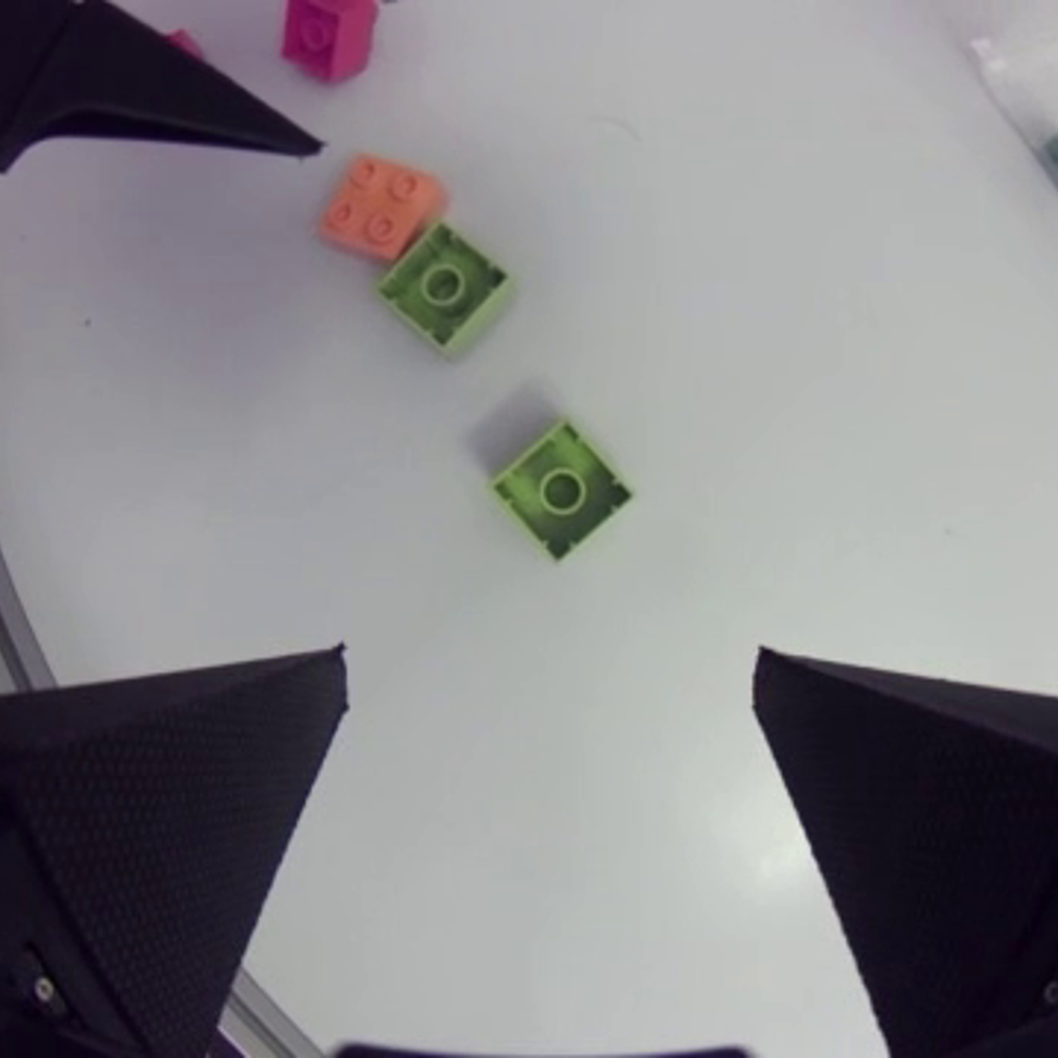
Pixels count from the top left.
Measured horizontally, which is nearer the left border of the photo: the orange brick at column 392, row 201 or the green one-stud brick at column 562, row 489?
The orange brick
In the image, which direction should the magenta brick at column 327, row 24 be nudged to increase its distance from the green one-stud brick at column 562, row 489, left or right?
Left
If you scatter-plot the objects' pixel coordinates on matplotlib's default y-up axes without inverting them, which of the green one-stud brick at column 562, row 489 or the orange brick at column 392, row 201 is plotted lower?
The orange brick
